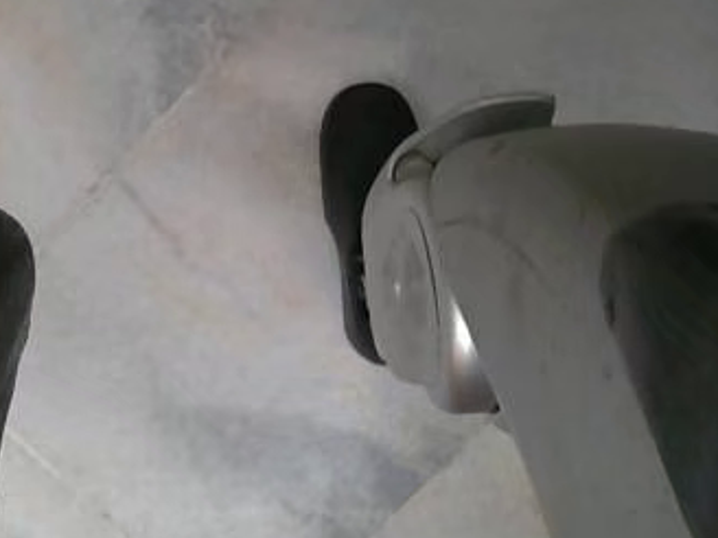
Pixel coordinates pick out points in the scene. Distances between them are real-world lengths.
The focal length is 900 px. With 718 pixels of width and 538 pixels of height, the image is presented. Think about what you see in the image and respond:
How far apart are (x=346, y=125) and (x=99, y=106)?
0.538 ft

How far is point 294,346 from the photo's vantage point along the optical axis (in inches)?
24.25

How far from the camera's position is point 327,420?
628 mm

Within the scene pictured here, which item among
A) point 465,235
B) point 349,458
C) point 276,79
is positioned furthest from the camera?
point 349,458

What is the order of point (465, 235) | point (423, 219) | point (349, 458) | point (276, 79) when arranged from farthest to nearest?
point (349, 458), point (276, 79), point (423, 219), point (465, 235)

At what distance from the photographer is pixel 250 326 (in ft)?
2.003

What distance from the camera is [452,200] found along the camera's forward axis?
21.6cm

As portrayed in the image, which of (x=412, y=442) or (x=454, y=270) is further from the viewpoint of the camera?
(x=412, y=442)

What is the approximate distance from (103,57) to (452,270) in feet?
1.378

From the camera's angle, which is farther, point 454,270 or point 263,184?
point 263,184

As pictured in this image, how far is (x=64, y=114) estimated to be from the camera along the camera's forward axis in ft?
1.866

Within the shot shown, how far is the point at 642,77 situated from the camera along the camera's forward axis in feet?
1.961

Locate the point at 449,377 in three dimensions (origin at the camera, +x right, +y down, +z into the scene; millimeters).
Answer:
(29, 35, 304)

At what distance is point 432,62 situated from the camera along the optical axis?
1.918 ft

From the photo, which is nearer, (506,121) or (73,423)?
(506,121)

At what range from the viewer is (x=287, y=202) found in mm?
595

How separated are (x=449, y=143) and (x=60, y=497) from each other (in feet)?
1.441

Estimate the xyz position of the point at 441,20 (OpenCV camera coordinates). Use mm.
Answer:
(53, -162, 580)

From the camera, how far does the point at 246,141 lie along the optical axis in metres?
0.584

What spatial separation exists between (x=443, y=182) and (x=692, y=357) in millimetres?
148

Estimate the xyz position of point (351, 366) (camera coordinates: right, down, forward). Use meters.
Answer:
(-0.006, 0.066, 0.622)

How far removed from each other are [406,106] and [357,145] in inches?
1.78
